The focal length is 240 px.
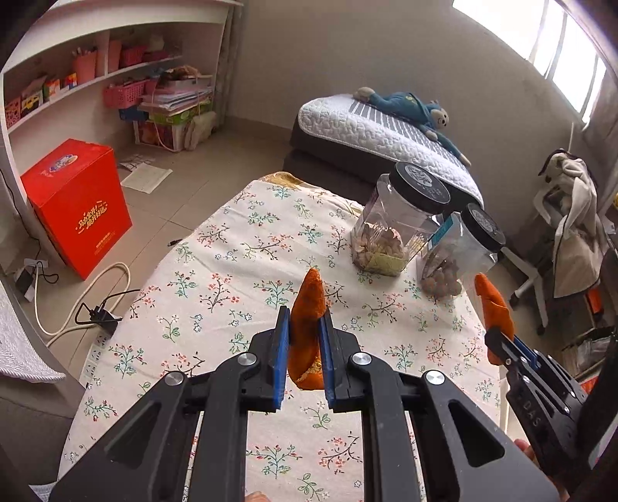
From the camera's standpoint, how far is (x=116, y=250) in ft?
1.820

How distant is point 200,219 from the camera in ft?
2.348

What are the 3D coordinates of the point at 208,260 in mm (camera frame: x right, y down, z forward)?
(-136, 7, 320)

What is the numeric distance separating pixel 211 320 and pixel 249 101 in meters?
1.185

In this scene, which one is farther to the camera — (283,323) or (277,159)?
(277,159)

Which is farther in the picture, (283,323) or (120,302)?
(120,302)

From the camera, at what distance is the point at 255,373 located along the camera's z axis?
0.073 meters

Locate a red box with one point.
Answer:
(77, 204)

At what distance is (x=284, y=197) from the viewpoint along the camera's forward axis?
1.410ft

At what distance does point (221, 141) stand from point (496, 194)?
154.0 centimetres

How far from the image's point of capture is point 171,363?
0.721ft

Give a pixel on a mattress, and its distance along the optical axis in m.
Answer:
(379, 131), 0.525 m

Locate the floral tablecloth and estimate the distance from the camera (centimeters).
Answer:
(240, 270), 32.2 centimeters

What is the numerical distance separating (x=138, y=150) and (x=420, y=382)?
131.9 cm

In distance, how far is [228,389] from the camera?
6.1 centimetres

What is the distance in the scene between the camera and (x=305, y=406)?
0.755ft

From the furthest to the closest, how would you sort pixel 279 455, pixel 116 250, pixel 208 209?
1. pixel 208 209
2. pixel 116 250
3. pixel 279 455

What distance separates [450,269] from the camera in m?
0.339

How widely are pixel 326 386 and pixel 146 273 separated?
64.5 cm

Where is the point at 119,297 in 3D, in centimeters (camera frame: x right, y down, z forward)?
(-48.0, 10.9, 47.6)
